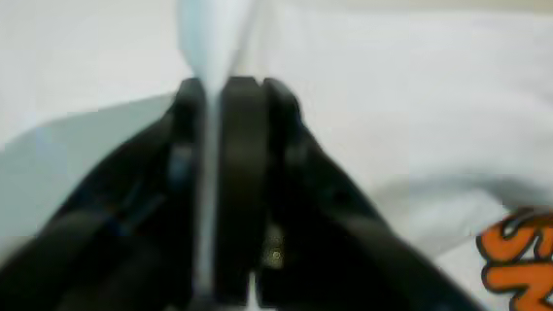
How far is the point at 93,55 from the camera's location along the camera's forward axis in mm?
208

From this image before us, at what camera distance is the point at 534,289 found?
0.910ft

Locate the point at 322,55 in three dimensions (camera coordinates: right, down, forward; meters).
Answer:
(0.020, -0.046, 0.248)

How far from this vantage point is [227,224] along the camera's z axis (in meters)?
0.098

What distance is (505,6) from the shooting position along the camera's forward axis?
1.117ft

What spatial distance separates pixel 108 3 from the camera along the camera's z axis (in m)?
0.215

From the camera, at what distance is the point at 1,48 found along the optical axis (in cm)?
19.1

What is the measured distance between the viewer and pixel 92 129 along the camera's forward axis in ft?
0.661

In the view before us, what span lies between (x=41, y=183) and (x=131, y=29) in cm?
7.4

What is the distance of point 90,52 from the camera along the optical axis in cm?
20.7

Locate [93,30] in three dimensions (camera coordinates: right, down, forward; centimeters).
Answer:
(-7.5, -5.1, 21.0)

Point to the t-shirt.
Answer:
[427,121]

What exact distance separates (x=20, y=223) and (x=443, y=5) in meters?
0.254
